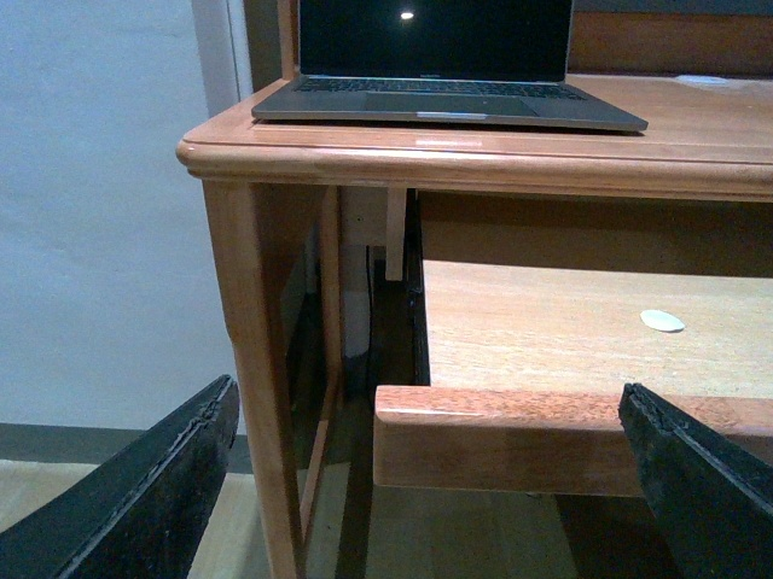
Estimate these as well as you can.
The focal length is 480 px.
Do we move right or left to line up with the desk leg seen at column 239, row 211?
1) left
2) right

1)

Along the direction of approach, how far does the small white disc seen at column 658, row 320 lie ahead of the tips?
1) 4.8 centimeters
2) 9.0 centimeters
3) 16.7 centimeters

3)

Is the gripper going to be short of the desk leg seen at column 239, row 211 even after moving 20 centimeters in the direction it points?
1) No
2) Yes

2)

Relative to the TCP, is the small white disc seen at column 658, row 320 off to the right?
1) No
2) Yes

2)

